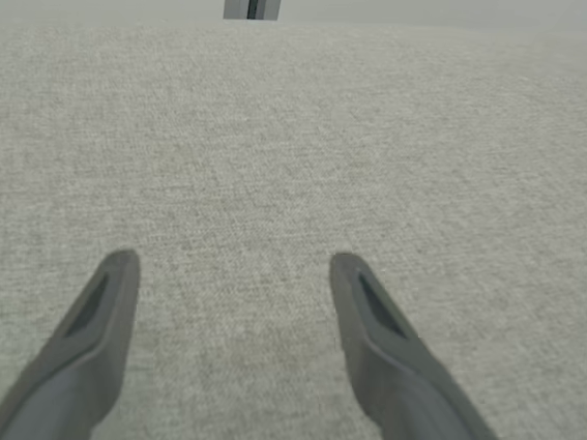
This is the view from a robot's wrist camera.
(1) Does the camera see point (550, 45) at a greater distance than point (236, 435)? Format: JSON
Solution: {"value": true}
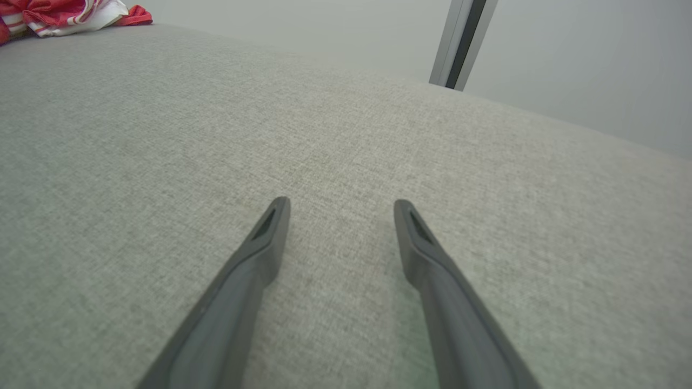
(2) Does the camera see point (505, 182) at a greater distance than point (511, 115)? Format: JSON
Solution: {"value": false}
